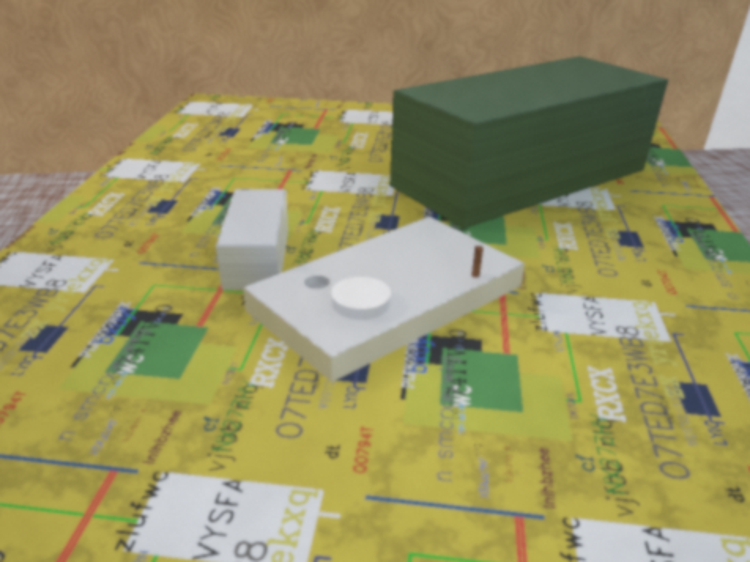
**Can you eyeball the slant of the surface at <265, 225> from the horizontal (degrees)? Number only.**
0

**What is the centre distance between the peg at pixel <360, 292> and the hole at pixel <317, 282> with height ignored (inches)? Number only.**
1.2

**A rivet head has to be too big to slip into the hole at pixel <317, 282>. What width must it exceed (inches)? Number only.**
0.5

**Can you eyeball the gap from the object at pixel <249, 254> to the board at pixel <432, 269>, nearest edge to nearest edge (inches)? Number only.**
0.2

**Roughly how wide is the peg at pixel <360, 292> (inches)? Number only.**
1.1

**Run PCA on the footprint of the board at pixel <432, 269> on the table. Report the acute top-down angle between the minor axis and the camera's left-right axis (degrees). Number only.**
49

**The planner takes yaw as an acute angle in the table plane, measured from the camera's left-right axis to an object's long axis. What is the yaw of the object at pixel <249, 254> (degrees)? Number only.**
88

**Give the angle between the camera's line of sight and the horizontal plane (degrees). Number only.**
31

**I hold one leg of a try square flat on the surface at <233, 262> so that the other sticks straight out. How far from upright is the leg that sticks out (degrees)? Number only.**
90

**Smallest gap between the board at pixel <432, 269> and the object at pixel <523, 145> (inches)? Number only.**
1.0

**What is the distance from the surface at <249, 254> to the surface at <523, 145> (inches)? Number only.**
7.5

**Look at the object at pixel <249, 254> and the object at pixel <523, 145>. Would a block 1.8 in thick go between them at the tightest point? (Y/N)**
Y.

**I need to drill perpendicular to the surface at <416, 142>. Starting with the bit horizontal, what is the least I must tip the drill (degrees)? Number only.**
0

